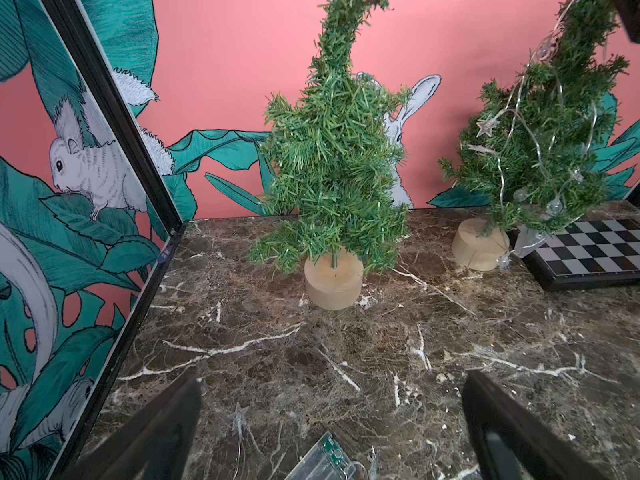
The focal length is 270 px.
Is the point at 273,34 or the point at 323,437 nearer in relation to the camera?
the point at 323,437

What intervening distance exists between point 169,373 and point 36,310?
0.187 m

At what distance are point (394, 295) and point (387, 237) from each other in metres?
0.221

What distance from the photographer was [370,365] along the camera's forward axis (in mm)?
417

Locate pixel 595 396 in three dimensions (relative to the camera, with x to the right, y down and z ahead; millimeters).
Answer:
(389, 206, 370)

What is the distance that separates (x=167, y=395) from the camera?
0.084 meters

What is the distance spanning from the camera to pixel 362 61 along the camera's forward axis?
484 mm

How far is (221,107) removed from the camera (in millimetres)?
526

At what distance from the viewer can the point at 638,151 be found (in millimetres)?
608

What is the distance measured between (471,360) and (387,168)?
12.65 inches

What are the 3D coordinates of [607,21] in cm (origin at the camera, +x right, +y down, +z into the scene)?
(32.4, -23.0, 28.5)

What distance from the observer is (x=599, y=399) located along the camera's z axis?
36.7cm

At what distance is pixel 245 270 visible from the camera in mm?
556

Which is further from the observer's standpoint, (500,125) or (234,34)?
(234,34)

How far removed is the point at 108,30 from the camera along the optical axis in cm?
44.3

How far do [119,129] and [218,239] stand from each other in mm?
265

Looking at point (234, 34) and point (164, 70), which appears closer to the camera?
point (234, 34)
